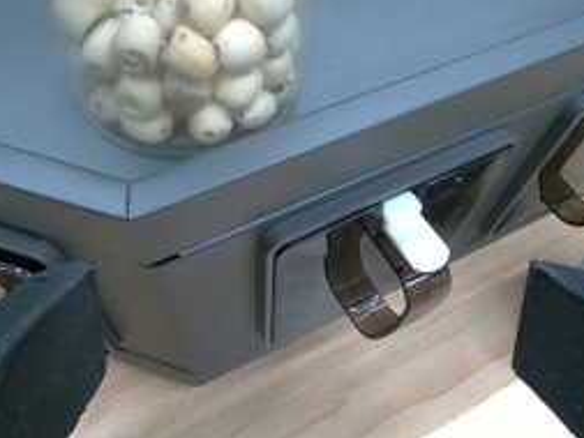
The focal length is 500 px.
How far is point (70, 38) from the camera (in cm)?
11.2
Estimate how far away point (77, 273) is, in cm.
8.4
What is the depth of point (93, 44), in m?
0.109
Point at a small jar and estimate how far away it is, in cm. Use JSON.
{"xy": [185, 47], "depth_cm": 10.2}
